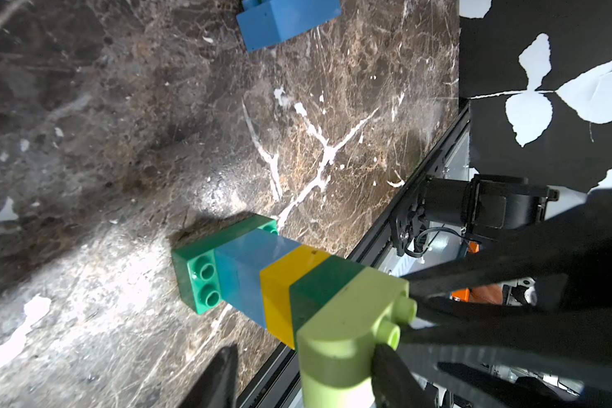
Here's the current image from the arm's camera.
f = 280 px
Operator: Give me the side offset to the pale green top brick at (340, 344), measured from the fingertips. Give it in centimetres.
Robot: 1.2cm to the right
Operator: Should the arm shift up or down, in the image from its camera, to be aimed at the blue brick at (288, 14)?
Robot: Up
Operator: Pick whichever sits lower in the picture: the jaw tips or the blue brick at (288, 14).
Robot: The jaw tips
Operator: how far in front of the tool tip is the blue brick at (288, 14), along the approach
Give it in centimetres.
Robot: 12.0cm
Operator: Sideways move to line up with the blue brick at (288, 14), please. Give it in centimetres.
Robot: 0.7cm to the left
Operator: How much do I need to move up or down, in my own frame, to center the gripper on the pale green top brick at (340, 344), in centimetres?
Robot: 1.0cm up
